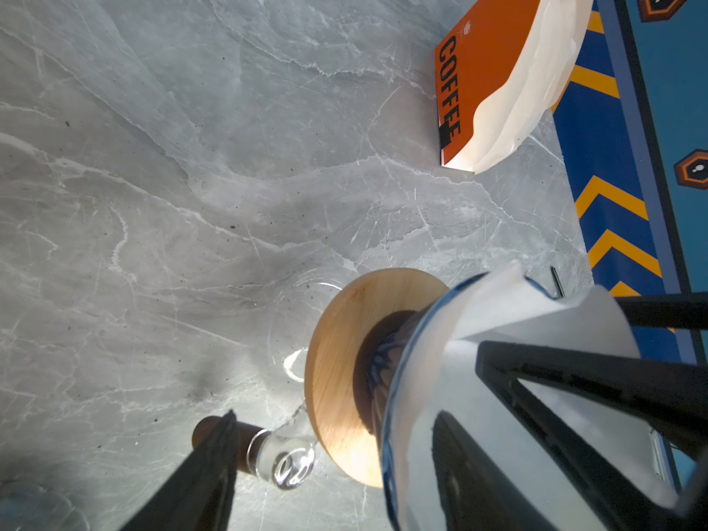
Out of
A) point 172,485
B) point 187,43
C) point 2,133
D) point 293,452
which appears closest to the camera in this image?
point 172,485

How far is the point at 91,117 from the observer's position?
7.44 inches

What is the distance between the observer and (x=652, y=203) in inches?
17.26

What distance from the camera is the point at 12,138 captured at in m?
0.170

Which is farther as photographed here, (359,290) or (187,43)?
(187,43)

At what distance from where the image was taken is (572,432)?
107 mm

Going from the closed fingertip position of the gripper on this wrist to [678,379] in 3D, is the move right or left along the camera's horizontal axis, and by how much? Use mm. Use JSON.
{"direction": "right", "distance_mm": 87}

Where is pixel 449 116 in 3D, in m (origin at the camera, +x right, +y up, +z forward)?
(0.099, 0.146, 0.314)

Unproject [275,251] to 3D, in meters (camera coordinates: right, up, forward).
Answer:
(-0.066, 0.011, 0.245)

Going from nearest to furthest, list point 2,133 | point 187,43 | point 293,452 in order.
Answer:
point 293,452, point 2,133, point 187,43

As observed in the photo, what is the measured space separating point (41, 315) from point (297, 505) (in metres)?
0.227

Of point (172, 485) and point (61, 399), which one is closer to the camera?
point (172, 485)

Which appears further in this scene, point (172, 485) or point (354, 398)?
point (354, 398)

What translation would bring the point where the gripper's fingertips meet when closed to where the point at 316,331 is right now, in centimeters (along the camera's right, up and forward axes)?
(-1.2, 2.1, 4.2)

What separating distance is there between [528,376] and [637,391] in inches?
1.19

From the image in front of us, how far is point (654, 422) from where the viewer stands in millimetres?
80

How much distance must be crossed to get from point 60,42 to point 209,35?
0.096 meters

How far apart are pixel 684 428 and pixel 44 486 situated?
0.939 feet

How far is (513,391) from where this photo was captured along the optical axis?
0.380ft

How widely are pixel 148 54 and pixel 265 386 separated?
0.818 feet

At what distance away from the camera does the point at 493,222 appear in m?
0.369

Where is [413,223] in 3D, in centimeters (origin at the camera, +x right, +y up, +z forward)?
(6.1, 4.1, 31.3)

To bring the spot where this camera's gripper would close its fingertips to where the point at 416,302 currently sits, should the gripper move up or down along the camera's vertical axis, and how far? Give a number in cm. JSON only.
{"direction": "up", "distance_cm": 3.1}

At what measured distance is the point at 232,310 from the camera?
0.747 ft

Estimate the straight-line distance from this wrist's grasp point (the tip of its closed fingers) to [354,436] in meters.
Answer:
0.050

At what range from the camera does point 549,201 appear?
1.388 feet

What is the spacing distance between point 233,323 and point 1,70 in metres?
0.206
